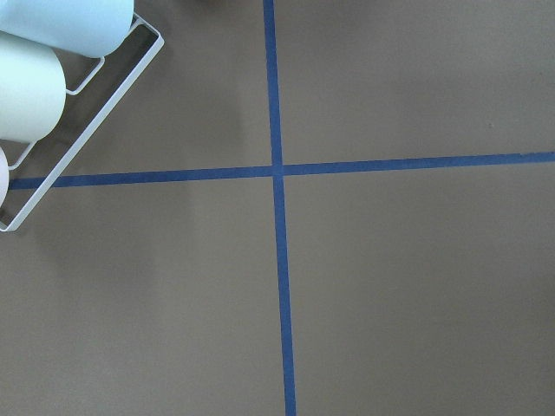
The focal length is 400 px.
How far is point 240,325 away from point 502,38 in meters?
0.365

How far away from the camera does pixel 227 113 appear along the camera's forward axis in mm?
372

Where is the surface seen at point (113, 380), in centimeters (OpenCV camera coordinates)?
(-15.0, 15.5, 36.7)

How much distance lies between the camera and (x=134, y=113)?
0.369m

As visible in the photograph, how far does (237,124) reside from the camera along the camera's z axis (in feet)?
1.220

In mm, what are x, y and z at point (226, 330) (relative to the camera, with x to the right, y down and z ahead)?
(-47, 111, 371)

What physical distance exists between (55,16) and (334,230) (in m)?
0.266

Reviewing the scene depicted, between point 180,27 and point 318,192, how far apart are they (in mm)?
198

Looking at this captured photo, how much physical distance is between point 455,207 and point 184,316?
27.2 cm

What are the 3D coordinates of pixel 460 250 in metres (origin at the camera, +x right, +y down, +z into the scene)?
(0.172, 0.037, 0.379)

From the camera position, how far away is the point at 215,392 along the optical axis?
370 mm

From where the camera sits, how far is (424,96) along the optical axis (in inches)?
14.88

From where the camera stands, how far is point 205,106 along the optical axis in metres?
0.371

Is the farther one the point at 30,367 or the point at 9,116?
the point at 30,367

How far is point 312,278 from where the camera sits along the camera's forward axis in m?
0.374

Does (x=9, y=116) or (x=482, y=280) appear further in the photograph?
(x=482, y=280)

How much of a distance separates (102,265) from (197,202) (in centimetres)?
10.3

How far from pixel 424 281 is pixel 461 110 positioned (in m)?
0.164

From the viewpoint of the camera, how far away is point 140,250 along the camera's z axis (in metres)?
0.368

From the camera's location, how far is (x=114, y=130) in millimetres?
368

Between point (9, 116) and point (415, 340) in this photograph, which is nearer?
point (9, 116)
